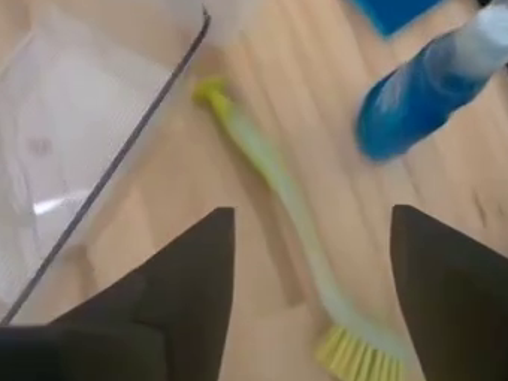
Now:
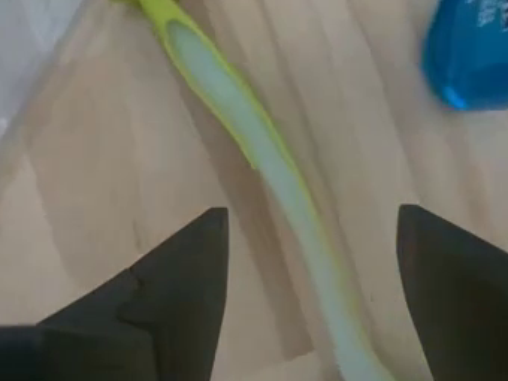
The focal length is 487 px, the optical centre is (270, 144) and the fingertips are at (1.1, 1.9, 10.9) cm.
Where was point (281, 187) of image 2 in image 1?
[288, 203]
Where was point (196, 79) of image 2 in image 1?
[238, 142]
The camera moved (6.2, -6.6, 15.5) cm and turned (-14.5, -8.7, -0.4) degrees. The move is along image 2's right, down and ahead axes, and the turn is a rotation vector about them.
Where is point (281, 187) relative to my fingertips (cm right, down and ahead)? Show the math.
Match in image 1: (288, 203)
Lens distortion: small
Corrected for the turn = (288, 203) rotated by (14.5, 8.7, 0.4) degrees = (364, 79)
Disparity in y = 79 - 187 = -108 px
Pixels from centre = 79 - 144 = -65 px
Depth = (focal length · move down - pixels from centre · move ahead) / disparity = (487 · (-6.6) - (-65) · 15.5) / (-108) = (-3214.2 - (-1007.5)) / (-108) = -2206.7 / (-108) = 20.4 cm
Right of the camera = (x - centre x) · depth / focal length = (281 - 270) · 20.4 / 487 = 0.5 cm
Down from the camera = (y - centre y) · depth / focal length = (187 - 144) · 20.4 / 487 = 1.8 cm
Offset = (right, down, depth) - fingertips = (0.5, 1.8, 20.4) - (1.1, 1.9, 10.9) = (-0.6, -0.1, 9.5) cm
Between the fingers? no
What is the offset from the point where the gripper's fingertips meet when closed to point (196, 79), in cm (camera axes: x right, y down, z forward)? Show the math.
Match in image 1: (238, 142)
Lens distortion: small
Corrected for the turn = (238, 142) rotated by (14.5, 8.7, 0.4) degrees = (313, 16)
Disparity in x = 313 - 196 = 117 px
Pixels from centre = 313 - 270 = 43 px
Depth = (focal length · move right - pixels from centre · move ahead) / disparity = (487 · 6.2 - 43 · 15.5) / 117 = (3019.4 - 666.5) / 117 = 2352.9 / 117 = 20.1 cm
Right of the camera = (x - centre x) · depth / focal length = (196 - 270) · 20.1 / 487 = -3.1 cm
Down from the camera = (y - centre y) · depth / focal length = (79 - 144) · 20.1 / 487 = -2.7 cm
Offset = (right, down, depth) - fingertips = (-3.1, -2.7, 20.1) - (1.1, 1.9, 10.9) = (-4.2, -4.6, 9.2) cm
Between the fingers? no
